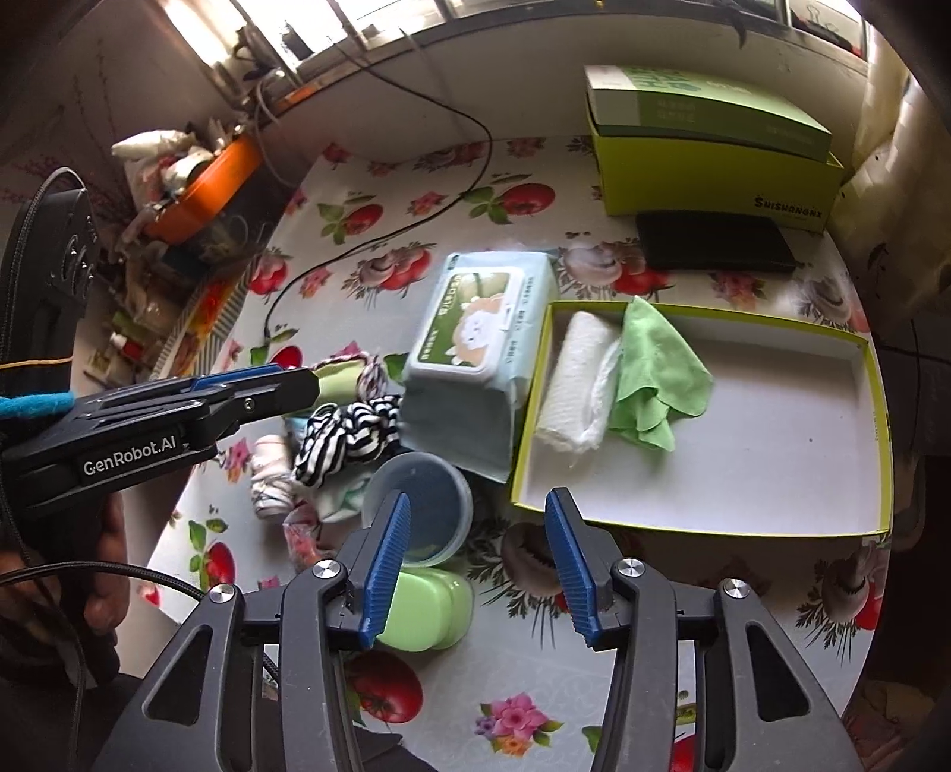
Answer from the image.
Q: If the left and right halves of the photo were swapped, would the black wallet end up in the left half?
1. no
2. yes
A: 2
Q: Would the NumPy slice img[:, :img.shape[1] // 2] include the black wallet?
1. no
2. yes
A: 1
